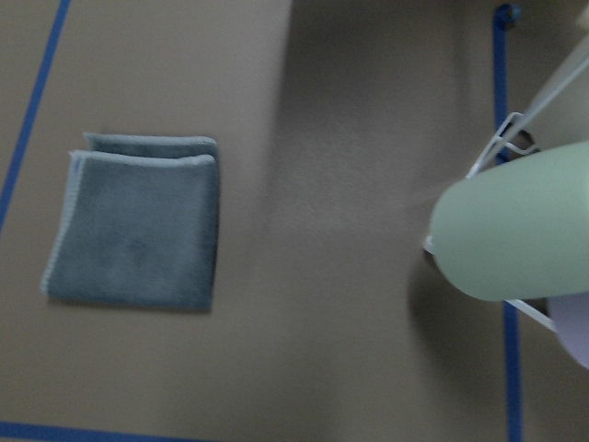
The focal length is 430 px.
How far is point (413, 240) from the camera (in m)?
0.324
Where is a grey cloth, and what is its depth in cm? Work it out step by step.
Location: (135, 243)
Opposite edges: (126, 303), (138, 136)
Apparent size = √((138 − 126)² + (303 − 136)²) = 167 px
True size ≈ 13.4 cm
Distance = focal length × true size ÷ apparent size = 430 × 13.4 ÷ 167 = 34.5 cm
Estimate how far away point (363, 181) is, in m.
0.339
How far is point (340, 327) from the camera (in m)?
0.309
